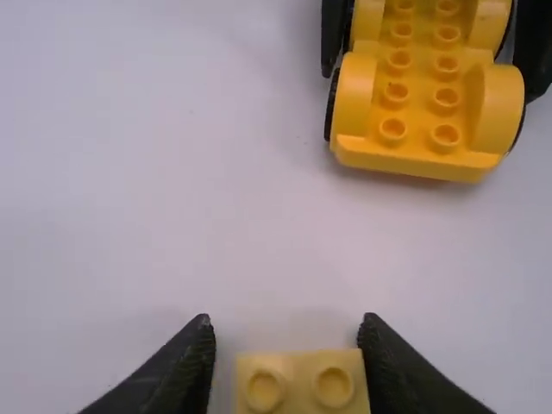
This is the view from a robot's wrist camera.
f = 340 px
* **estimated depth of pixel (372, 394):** 81 millimeters
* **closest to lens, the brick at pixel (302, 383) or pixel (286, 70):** The brick at pixel (302, 383)
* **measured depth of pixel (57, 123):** 151 millimeters
